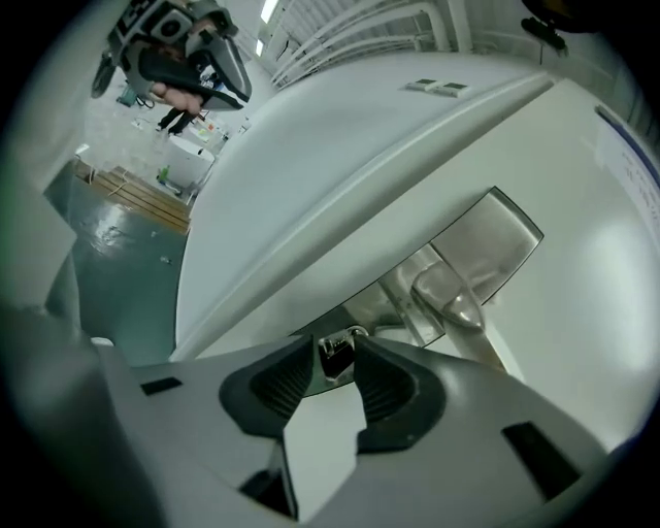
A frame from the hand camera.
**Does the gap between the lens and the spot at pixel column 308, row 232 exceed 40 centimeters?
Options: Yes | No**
No

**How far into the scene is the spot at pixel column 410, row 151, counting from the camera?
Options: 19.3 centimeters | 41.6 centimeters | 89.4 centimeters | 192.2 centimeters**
19.3 centimeters

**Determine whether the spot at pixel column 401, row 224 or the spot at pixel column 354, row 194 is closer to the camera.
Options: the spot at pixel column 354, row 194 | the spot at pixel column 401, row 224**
the spot at pixel column 401, row 224

